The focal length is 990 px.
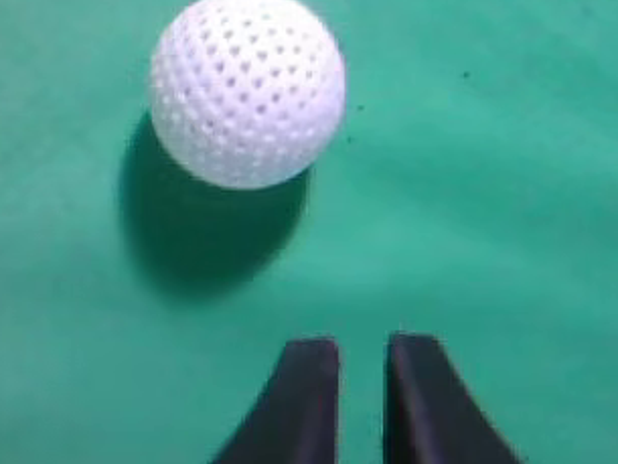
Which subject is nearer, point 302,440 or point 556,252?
point 302,440

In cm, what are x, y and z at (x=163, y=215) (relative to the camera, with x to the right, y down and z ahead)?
(-3.1, -0.4, 21.2)

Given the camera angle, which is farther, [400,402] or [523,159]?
[523,159]

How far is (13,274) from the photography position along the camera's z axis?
0.209 meters

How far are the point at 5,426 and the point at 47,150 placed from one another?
5.6cm

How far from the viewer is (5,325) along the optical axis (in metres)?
0.208

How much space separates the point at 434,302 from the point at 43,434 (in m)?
0.085

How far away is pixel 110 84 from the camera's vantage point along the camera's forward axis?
0.695 feet

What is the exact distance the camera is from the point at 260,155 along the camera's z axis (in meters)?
0.180

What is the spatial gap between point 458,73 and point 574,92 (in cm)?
2.7

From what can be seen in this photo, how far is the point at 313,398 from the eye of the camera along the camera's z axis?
10.0 centimetres

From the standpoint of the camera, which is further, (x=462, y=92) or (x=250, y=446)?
(x=462, y=92)

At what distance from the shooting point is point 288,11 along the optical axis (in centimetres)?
18.3

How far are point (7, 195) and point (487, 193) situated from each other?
0.335 ft

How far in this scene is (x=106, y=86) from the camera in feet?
0.695

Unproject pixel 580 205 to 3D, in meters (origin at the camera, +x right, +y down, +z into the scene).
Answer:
(0.061, -0.006, 0.222)

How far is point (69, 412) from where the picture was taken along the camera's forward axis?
0.209m

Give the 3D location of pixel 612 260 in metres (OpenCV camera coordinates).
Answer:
(0.068, 0.006, 0.222)

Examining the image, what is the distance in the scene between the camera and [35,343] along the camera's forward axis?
20.9cm

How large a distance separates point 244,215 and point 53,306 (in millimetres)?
43

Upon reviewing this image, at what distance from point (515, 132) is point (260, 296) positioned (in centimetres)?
6.7
